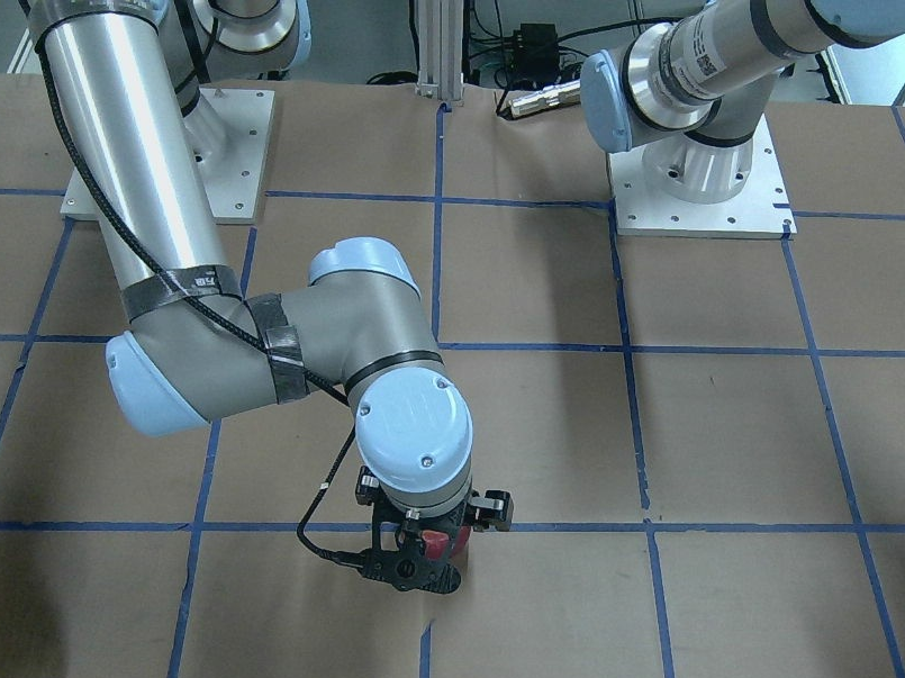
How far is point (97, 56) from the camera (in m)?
0.521
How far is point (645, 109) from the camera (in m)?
0.877
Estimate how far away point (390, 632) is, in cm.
79.4
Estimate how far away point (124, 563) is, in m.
0.819
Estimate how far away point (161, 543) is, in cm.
83.1
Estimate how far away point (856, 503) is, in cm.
89.0
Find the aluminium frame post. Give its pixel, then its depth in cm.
(440, 25), 109.2 cm
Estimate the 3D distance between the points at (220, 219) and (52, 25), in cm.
52.9
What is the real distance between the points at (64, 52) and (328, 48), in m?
1.927
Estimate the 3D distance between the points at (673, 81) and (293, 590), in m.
0.665
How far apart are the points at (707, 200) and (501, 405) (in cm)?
43.8
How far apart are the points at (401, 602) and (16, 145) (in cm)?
86.7
